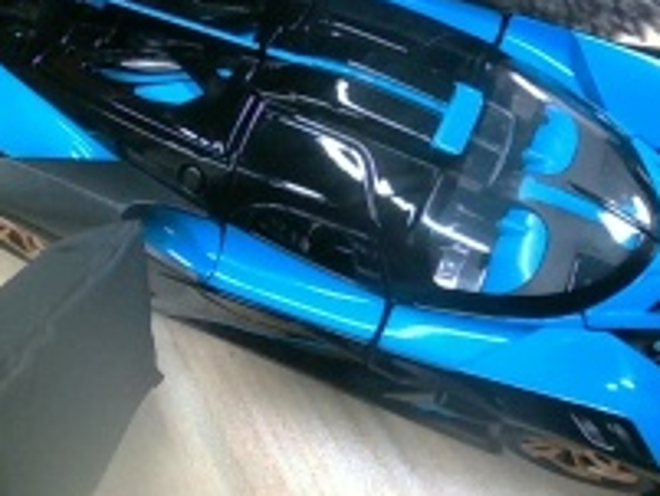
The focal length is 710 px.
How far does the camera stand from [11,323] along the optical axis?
0.219 ft

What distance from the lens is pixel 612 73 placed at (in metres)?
0.107

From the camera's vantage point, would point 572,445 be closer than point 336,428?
Yes

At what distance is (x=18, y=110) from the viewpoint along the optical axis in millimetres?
104

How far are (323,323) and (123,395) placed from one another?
26 mm

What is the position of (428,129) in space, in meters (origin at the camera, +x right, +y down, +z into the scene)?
(0.013, -0.016, 0.095)

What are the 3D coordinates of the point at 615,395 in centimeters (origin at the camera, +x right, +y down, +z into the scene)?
(3.6, 1.8, 8.8)

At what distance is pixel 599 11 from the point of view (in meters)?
0.116

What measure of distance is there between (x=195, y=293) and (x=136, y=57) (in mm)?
36

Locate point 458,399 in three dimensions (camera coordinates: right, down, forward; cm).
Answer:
(1.7, 2.0, 9.4)

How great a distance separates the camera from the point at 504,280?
0.094 metres

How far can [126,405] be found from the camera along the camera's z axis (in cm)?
8.5

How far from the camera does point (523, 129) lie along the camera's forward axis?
0.101m

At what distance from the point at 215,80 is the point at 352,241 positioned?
3.1 centimetres

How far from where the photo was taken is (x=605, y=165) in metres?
0.102

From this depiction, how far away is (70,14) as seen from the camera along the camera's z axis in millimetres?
109

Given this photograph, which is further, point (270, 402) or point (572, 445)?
point (270, 402)

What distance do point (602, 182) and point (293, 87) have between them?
4.6 cm

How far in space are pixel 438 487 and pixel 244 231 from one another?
4.8 centimetres

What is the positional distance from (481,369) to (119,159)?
5.7cm
